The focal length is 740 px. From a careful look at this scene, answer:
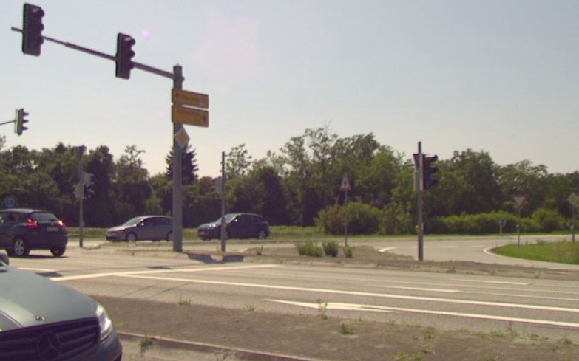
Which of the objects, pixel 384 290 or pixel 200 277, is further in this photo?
pixel 200 277

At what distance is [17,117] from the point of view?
36.7 metres

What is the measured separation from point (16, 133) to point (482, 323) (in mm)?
32323

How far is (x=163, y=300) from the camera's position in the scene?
11.0 meters

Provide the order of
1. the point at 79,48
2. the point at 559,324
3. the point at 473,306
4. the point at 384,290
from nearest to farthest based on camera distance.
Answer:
the point at 559,324
the point at 473,306
the point at 384,290
the point at 79,48

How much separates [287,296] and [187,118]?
15446mm

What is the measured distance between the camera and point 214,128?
26.0 metres

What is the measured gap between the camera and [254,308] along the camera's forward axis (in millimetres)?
10091

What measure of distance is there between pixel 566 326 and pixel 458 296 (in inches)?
128

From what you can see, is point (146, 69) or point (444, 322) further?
point (146, 69)

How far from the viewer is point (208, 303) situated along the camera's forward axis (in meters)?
10.6

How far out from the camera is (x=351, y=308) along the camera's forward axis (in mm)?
10222

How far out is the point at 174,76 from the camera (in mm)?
25562

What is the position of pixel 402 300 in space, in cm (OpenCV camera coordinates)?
(160, 171, 1114)

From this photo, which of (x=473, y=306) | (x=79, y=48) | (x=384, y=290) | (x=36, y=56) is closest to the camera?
(x=473, y=306)

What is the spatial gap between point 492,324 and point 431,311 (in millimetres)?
1028

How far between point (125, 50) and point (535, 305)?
16.0 metres

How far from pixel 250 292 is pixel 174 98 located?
14.3 metres

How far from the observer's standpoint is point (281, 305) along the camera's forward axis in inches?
412

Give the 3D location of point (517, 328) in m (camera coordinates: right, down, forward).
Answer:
(2.51, 1.63, 8.75)

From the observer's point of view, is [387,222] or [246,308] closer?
[246,308]

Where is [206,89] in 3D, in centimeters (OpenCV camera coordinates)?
(-302, -320, 2653)

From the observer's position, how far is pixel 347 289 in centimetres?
1289
